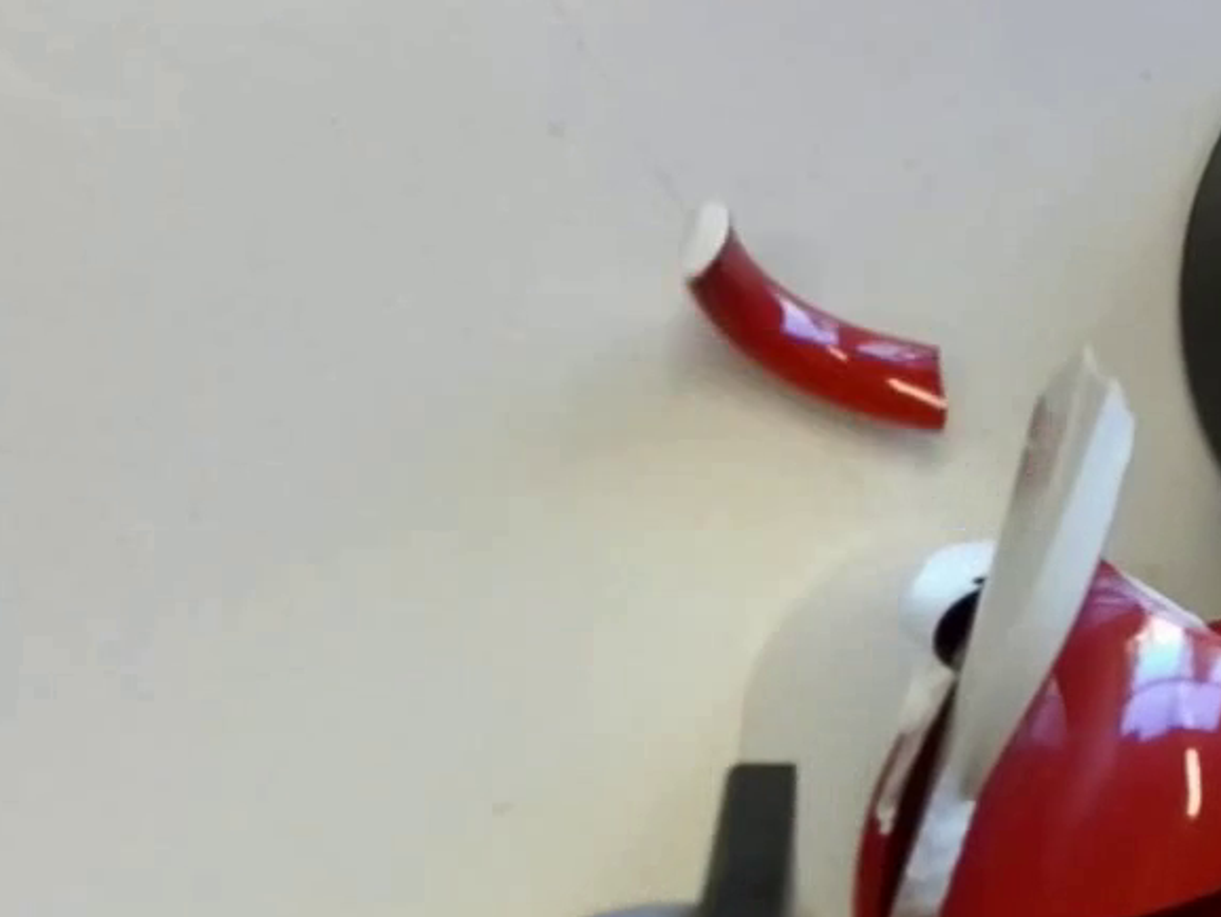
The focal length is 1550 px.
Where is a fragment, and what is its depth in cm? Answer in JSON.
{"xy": [814, 356], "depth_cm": 27.5}
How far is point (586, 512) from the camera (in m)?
0.270
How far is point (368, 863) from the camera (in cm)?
27.1
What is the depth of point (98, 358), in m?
0.247
